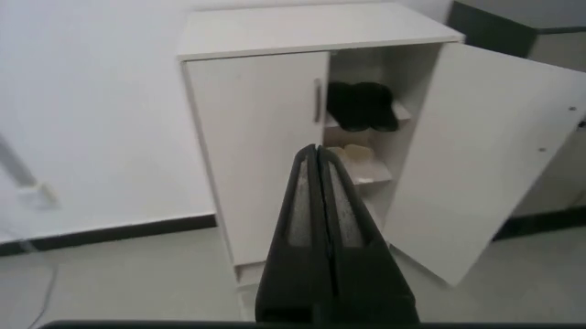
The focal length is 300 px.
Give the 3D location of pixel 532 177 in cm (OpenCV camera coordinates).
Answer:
(38.2, 1.4, 47.7)

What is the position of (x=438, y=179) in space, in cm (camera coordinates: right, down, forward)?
(29.3, 2.2, 60.3)

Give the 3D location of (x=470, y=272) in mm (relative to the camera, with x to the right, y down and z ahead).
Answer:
(521, 304, 878)

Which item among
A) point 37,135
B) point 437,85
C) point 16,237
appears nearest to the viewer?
point 437,85

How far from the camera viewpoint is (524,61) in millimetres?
416

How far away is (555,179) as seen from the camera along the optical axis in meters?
0.796

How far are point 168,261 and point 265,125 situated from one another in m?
0.625

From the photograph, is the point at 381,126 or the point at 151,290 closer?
the point at 381,126

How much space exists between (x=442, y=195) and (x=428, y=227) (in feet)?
0.334

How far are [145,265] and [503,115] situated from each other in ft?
3.090

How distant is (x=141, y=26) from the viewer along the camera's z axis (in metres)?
0.585

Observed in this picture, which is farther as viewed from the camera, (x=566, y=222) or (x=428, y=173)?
(x=566, y=222)

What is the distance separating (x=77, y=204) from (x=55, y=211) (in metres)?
0.066

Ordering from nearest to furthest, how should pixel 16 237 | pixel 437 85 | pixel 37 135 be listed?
1. pixel 437 85
2. pixel 37 135
3. pixel 16 237

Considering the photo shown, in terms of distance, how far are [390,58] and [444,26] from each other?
0.640 ft

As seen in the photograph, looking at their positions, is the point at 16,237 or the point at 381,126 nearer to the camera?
the point at 381,126

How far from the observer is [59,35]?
572 mm

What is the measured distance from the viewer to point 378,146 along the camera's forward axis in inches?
31.68

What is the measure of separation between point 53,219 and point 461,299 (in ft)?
3.792

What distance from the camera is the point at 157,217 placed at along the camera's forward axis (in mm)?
920

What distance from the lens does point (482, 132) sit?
0.500 m

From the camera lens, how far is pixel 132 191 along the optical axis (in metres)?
0.837

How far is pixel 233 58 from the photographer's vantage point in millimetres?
410
